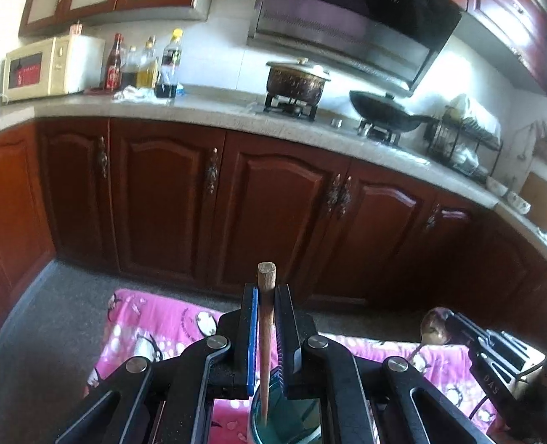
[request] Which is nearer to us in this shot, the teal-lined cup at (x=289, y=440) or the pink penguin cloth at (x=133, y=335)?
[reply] The teal-lined cup, by the look of it.
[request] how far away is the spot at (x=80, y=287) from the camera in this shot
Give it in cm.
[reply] Close to 90.8cm.
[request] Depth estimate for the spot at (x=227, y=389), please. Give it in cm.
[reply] The depth is 6.4cm.
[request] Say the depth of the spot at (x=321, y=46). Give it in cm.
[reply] The spot at (x=321, y=46) sits about 100.1cm away.
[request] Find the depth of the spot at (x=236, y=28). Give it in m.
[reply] Maybe 0.989m.
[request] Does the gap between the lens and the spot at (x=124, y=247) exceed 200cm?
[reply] No
